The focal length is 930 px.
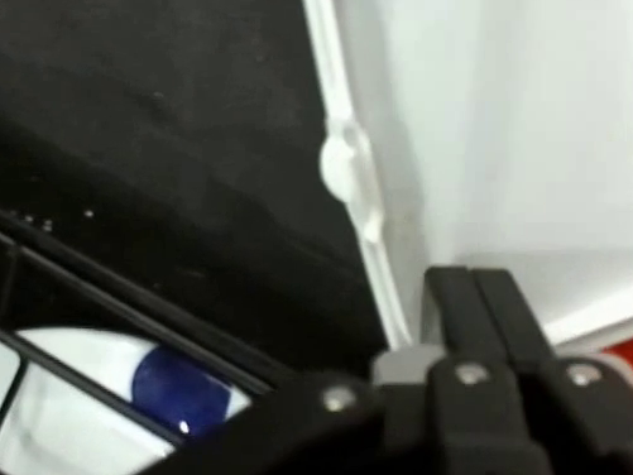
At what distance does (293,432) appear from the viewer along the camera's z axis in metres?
0.111

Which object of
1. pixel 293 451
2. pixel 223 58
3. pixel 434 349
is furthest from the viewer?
pixel 223 58

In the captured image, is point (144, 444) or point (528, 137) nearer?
point (528, 137)

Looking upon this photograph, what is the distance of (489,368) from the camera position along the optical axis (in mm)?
128

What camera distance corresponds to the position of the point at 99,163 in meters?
0.278

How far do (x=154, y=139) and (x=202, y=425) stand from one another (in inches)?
3.24

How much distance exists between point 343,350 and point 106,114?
98 millimetres

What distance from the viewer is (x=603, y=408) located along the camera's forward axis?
119 millimetres

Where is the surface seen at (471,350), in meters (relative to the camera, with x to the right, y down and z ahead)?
(0.022, 0.016, 0.135)

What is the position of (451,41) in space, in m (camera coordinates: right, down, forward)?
(0.024, -0.035, 0.167)

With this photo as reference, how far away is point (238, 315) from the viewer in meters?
0.235

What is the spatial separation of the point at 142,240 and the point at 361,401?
0.142 meters

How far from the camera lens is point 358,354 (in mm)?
271

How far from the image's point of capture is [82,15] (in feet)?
0.842

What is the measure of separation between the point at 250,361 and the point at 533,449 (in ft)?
0.438

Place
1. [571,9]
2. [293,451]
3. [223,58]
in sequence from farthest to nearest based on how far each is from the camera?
[223,58] → [571,9] → [293,451]

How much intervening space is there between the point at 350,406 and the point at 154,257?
0.447 feet

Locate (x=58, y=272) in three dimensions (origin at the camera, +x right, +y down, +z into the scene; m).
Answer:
(-0.066, 0.009, 0.237)

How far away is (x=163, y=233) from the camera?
0.281 meters

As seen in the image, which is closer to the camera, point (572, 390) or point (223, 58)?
point (572, 390)

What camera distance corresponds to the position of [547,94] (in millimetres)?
173

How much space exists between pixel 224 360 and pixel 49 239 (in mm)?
54

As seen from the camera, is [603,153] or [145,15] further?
[145,15]
